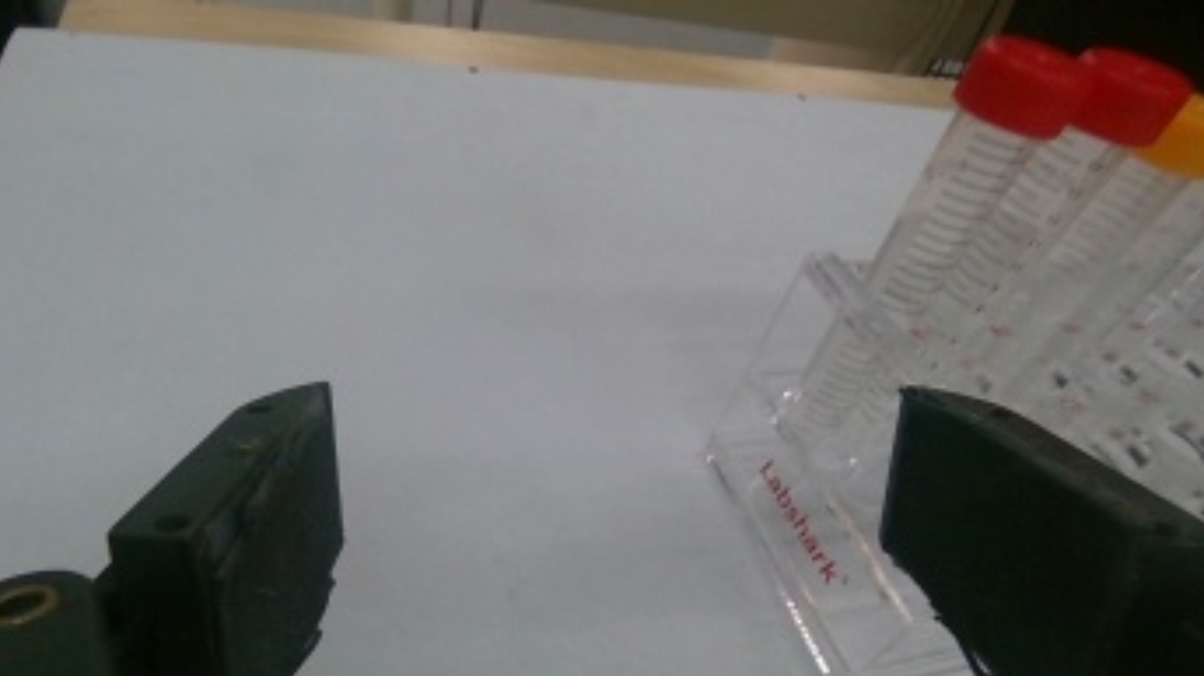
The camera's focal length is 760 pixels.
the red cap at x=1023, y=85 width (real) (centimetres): 2.1
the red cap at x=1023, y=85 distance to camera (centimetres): 13.6
